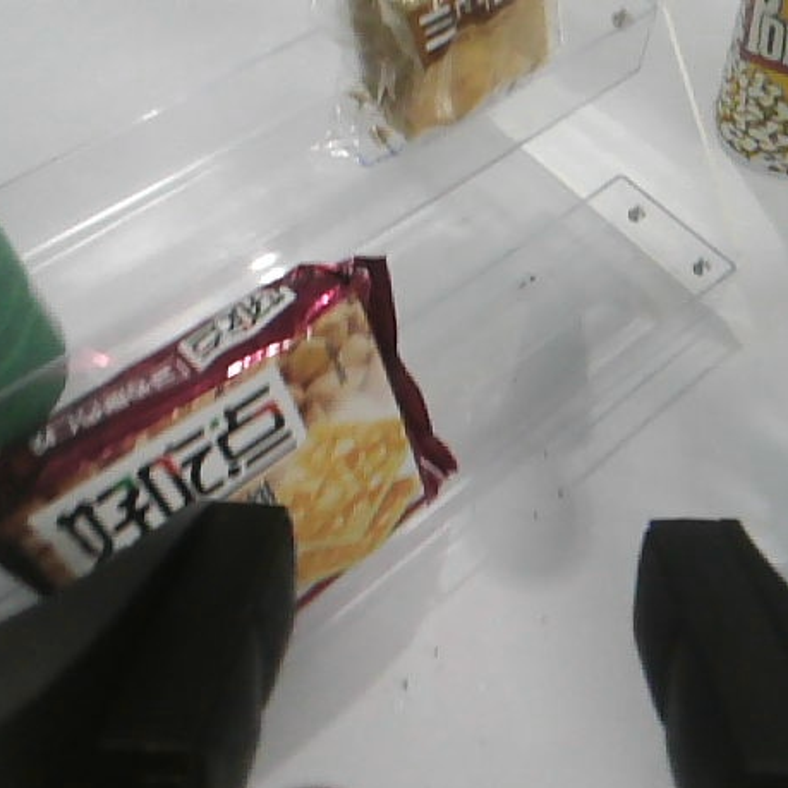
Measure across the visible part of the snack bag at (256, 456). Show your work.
True size: about 13.2 cm
Opposite edges: (38, 589), (402, 368)
Apparent size = sqrt((402 - 38)^2 + (589 - 368)^2) = 426 px
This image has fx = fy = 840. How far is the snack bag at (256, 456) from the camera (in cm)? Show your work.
Depth = focal length * true size / apparent size = 840 * 13.2 / 426 = 26.0 cm
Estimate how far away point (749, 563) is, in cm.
10.1
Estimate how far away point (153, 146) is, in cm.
47.8
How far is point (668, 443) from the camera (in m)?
0.39
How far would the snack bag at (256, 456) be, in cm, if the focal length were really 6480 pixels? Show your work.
Depth = focal length * true size / apparent size = 6480 * 13.2 / 426 = 200.8 cm
